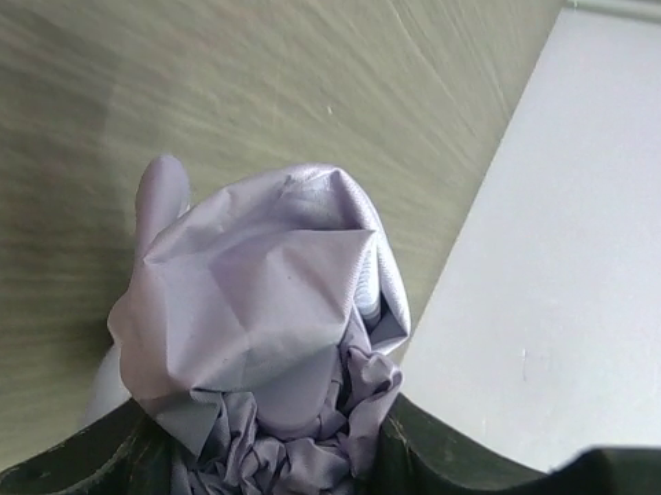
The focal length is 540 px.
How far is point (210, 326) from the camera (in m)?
0.101
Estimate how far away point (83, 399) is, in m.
0.225
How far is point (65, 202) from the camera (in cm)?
17.7
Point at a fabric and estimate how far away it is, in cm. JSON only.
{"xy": [260, 316], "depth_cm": 10.1}
